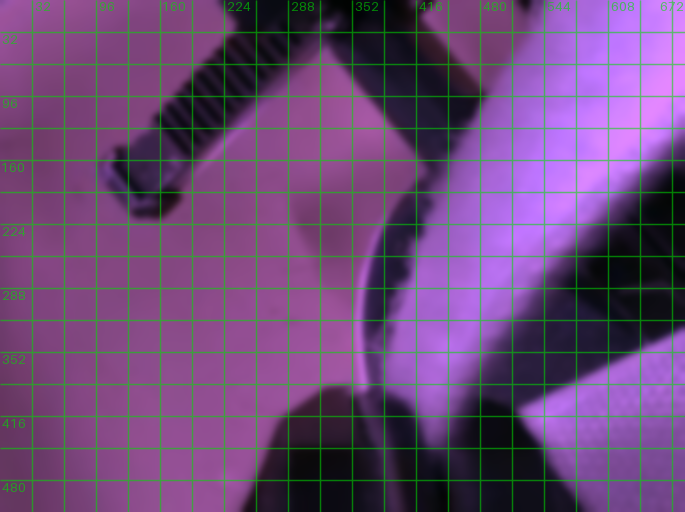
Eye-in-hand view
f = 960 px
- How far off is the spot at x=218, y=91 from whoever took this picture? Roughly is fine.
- around 0.15 m
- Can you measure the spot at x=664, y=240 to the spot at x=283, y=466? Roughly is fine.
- around 0.06 m
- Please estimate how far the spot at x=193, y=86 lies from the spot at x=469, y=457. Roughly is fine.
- around 0.10 m
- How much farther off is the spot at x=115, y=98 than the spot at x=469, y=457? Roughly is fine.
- around 0.14 m
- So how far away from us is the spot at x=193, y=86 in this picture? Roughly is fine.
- around 0.16 m
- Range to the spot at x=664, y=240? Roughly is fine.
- around 0.11 m
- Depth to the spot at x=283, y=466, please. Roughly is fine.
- around 0.07 m
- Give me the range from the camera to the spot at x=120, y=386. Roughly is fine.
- around 0.19 m
